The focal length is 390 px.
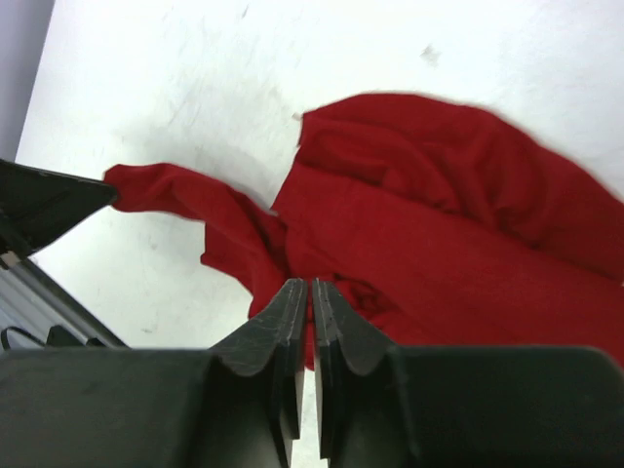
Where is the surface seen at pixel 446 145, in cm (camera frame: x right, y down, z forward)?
(11.1, -7.1, 31.3)

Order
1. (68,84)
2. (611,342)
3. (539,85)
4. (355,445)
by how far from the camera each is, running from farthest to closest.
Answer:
(68,84), (539,85), (611,342), (355,445)

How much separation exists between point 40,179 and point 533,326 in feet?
1.204

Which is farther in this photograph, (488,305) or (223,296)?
(223,296)

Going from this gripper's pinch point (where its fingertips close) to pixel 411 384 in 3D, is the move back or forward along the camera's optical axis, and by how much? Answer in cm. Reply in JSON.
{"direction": "back", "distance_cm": 11.3}

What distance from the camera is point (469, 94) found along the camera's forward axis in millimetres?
307

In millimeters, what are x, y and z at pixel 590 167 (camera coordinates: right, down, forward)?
(206, -48, 279)

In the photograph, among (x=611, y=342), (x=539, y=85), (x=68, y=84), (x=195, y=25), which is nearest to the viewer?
(x=611, y=342)

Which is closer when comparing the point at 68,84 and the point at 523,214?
the point at 523,214

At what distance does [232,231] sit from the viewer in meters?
0.362

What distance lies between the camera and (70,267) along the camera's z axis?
517 millimetres

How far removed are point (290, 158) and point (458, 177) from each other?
0.522ft

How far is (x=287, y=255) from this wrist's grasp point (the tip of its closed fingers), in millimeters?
213

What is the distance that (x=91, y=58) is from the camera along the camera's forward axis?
18.71 inches

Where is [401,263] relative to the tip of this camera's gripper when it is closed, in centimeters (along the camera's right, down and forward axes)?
(7.4, 0.6, 15.2)

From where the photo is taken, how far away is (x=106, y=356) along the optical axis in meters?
0.033

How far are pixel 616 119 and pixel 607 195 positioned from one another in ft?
0.183

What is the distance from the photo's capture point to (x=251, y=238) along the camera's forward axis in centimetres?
36.1

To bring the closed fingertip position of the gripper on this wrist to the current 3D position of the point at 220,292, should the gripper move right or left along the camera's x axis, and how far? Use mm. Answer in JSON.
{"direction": "left", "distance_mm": 94}

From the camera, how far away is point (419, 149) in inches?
12.39

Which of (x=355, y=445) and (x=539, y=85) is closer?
(x=355, y=445)

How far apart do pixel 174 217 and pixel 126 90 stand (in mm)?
167

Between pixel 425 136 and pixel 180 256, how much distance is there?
0.292 metres

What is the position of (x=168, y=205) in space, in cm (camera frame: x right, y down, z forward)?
(-13.2, -2.6, 35.8)

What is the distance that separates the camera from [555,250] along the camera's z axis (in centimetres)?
27.6

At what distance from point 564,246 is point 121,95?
1.582 feet

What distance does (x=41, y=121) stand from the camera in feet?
1.711
